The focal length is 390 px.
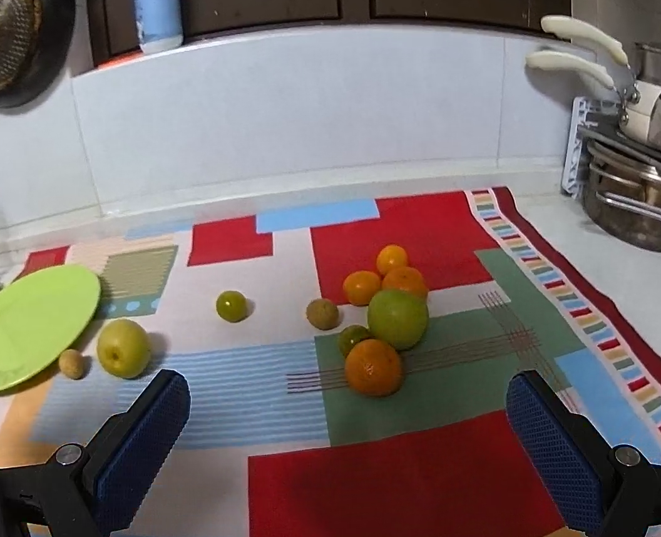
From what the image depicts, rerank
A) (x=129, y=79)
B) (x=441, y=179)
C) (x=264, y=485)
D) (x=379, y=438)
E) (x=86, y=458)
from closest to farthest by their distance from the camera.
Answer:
(x=86, y=458), (x=264, y=485), (x=379, y=438), (x=129, y=79), (x=441, y=179)

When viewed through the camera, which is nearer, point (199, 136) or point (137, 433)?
point (137, 433)

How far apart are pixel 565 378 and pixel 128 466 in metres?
0.300

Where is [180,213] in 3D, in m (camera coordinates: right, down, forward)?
(-0.205, -0.074, 0.497)

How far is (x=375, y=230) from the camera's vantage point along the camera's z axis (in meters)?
0.466

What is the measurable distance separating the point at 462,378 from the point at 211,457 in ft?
0.627

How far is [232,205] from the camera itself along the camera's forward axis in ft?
1.638

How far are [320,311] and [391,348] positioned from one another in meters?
0.081

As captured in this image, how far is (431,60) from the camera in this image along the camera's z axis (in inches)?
17.33

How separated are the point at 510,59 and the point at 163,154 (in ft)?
1.635

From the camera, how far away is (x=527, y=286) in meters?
0.358

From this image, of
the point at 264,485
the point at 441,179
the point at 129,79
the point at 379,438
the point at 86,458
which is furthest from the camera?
the point at 441,179

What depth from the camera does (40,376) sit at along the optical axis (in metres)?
0.287

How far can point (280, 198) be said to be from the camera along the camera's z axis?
0.501 meters

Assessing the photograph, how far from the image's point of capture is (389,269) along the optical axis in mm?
377

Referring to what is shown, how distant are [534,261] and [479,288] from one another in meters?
0.092

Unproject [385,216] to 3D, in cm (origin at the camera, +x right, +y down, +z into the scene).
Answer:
(6.9, -6.5, 48.2)

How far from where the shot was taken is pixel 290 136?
479 millimetres

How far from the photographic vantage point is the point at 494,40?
0.429m

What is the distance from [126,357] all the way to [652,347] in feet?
1.521

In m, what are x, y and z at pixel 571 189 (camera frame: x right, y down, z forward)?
(0.391, -0.127, 0.529)

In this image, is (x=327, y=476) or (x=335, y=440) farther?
(x=335, y=440)

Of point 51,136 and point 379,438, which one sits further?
point 51,136
